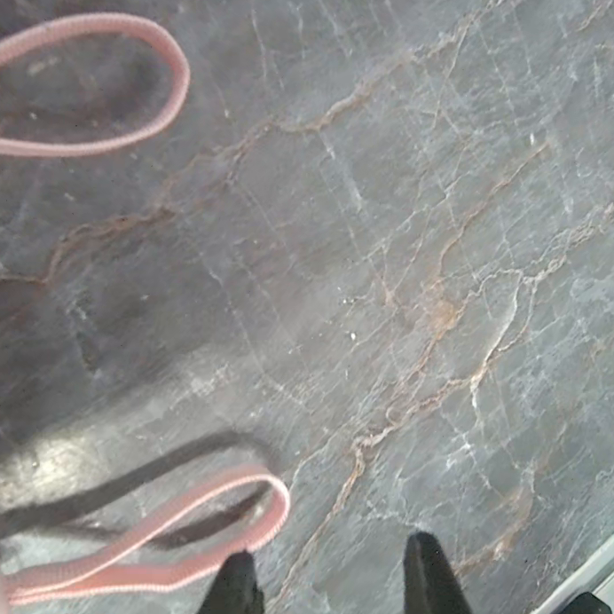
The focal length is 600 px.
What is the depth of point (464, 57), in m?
0.180
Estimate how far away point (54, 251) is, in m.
0.128
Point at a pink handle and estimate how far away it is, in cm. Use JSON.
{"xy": [81, 577], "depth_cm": 13.9}
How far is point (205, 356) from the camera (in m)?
0.150
